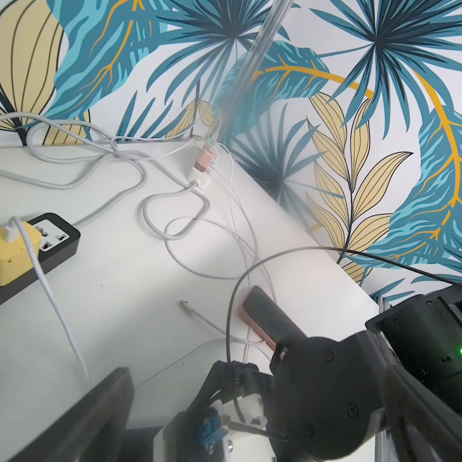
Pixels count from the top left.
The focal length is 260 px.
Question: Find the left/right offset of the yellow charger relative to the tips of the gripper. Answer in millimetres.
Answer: 220mm left.

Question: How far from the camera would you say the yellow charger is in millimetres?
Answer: 225mm.

